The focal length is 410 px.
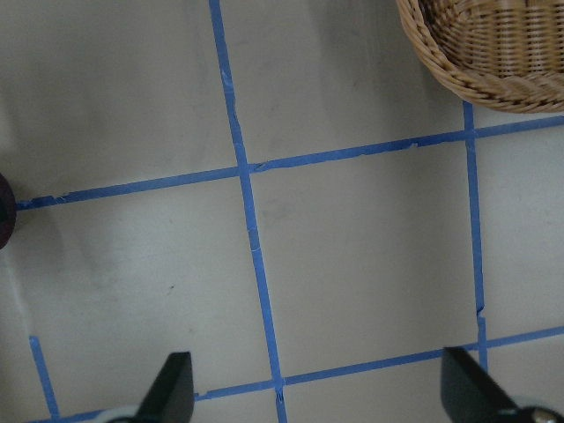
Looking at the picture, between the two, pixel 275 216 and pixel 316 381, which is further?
pixel 316 381

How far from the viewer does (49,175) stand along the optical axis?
40.0cm

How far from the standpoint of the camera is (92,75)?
38.7cm

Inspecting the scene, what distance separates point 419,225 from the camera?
1.430ft

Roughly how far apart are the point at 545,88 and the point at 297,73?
0.739 ft

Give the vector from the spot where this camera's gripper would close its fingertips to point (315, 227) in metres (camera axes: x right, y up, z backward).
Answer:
(0.022, 0.041, -0.268)

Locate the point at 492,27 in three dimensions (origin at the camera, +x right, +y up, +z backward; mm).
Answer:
(200, 176, -391)

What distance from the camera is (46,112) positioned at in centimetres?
39.0

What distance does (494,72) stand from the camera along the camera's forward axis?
0.397 metres

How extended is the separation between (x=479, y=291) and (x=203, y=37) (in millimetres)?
394

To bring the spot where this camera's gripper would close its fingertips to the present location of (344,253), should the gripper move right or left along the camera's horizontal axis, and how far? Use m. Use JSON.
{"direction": "right", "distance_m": 0.052}

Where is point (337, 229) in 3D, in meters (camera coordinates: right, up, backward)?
(0.056, -0.019, -0.430)

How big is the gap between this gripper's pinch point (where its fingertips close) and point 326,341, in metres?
0.306

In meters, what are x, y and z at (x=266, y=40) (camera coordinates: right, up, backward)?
(-0.017, 0.164, -0.393)

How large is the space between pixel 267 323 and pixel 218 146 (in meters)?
0.195

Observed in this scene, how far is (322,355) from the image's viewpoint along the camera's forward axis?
45.5 cm

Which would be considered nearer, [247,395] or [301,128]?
[301,128]

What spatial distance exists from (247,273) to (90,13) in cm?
29.1

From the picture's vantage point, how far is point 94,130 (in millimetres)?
396

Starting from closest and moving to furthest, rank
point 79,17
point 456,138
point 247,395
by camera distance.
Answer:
point 79,17 < point 456,138 < point 247,395

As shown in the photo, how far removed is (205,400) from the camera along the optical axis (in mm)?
455

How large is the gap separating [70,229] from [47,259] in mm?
40

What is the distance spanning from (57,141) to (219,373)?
29.2 cm

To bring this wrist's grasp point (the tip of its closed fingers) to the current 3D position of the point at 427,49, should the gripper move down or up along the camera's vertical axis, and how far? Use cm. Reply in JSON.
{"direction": "up", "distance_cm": 18.9}

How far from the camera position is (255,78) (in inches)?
15.67

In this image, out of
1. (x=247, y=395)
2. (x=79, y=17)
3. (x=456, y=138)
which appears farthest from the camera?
(x=247, y=395)
